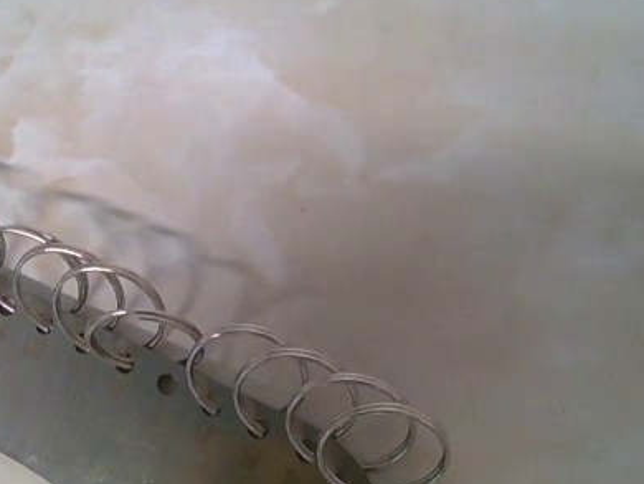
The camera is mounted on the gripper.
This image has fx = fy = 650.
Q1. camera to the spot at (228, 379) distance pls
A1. The distance between the lens and the spot at (228, 379) is 12.6cm.

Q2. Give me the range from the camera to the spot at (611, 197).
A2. Looking through the camera, the spot at (611, 197) is about 12.5cm away.

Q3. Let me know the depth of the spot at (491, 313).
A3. The spot at (491, 313) lies at roughly 12.3cm from the camera.

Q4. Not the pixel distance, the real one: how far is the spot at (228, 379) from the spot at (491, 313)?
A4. Straight-line distance, the spot at (228, 379) to the spot at (491, 313): 5.1cm.

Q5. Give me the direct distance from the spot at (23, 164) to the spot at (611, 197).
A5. Measured point to point, the spot at (23, 164) and the spot at (611, 197) are 12.1cm apart.

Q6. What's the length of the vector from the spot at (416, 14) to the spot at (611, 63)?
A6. The direct distance between the spot at (416, 14) and the spot at (611, 63) works out to 3.8cm.

